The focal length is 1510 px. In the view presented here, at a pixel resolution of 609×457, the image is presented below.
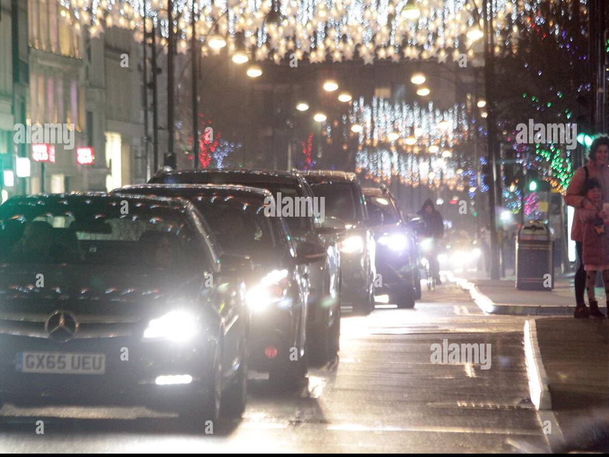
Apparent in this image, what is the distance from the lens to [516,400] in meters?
11.2

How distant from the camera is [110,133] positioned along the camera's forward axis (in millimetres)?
73893

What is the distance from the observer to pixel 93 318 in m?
8.81

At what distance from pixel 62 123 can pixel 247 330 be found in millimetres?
56579

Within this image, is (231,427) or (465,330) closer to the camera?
(231,427)

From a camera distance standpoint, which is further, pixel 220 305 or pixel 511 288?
pixel 511 288

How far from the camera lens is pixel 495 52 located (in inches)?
1891

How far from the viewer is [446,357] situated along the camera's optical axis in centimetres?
1452

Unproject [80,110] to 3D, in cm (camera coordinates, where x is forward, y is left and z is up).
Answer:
(6845, 1015, 536)

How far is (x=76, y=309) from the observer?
8825 mm

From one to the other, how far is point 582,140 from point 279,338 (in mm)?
9044

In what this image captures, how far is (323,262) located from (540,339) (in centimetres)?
235

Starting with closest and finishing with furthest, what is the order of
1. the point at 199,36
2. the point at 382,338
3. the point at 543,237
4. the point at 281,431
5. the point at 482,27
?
1. the point at 281,431
2. the point at 382,338
3. the point at 543,237
4. the point at 482,27
5. the point at 199,36

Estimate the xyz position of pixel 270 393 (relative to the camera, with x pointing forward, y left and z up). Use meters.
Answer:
(11.62, 0.26, -1.27)

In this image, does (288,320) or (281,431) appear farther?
(288,320)

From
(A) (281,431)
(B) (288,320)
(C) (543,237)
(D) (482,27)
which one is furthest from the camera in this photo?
(D) (482,27)

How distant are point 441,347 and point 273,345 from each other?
445 centimetres

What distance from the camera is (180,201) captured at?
1043 centimetres

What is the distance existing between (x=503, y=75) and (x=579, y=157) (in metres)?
16.9

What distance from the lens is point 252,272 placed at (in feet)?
37.2

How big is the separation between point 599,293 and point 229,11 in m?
21.3

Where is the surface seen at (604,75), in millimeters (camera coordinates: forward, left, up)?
(17515, -3473, 1774)

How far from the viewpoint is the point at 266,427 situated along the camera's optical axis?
9.60 metres
